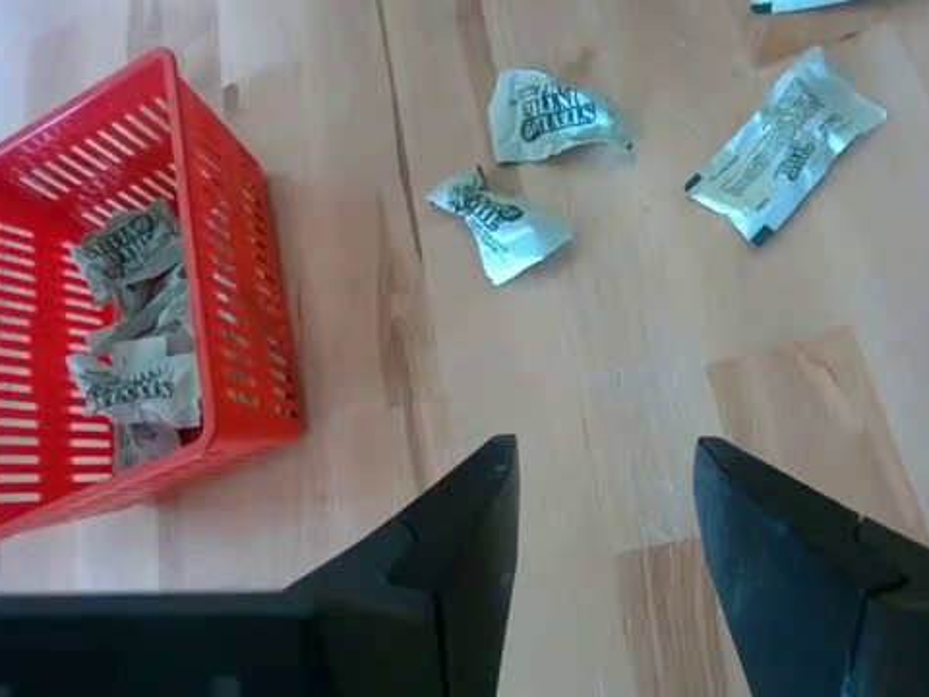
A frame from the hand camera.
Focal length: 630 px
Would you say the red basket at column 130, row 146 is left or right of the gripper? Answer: left
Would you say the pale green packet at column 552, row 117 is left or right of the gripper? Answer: left
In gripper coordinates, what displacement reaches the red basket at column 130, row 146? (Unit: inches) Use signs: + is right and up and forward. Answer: (-7.0, 1.9, 6.4)
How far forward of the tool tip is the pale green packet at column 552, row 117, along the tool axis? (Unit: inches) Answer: 5.4
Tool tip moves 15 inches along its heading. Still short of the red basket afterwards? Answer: No.
